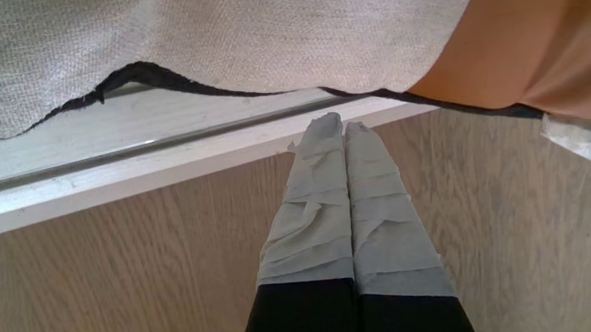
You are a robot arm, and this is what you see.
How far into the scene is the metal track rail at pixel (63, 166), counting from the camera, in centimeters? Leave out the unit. 28.6
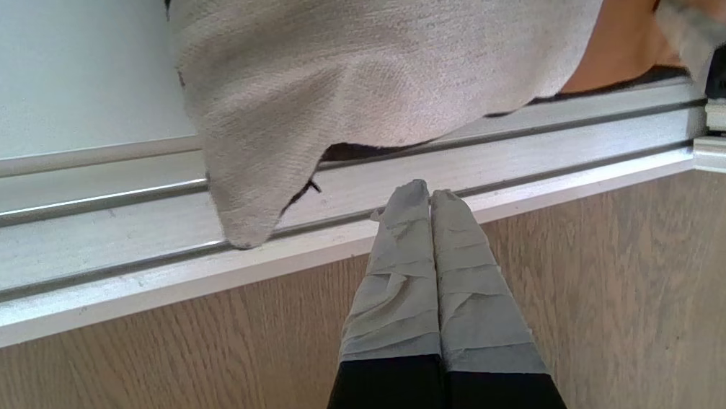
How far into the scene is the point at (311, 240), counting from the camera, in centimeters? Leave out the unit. 34.7
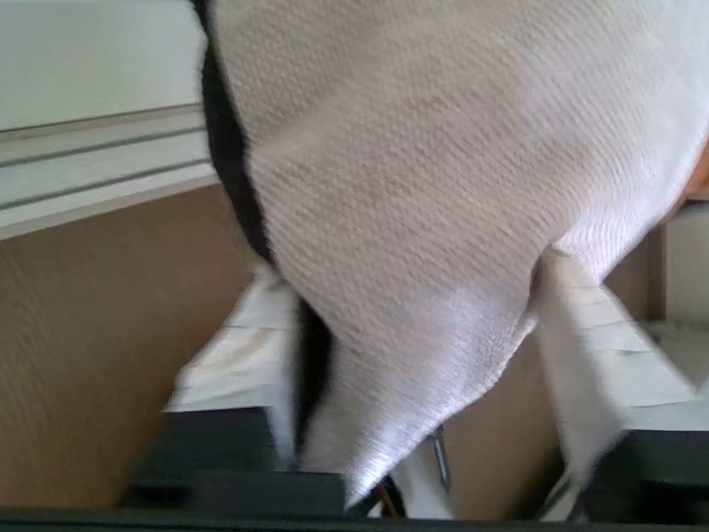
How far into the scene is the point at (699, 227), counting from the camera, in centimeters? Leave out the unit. 194.1
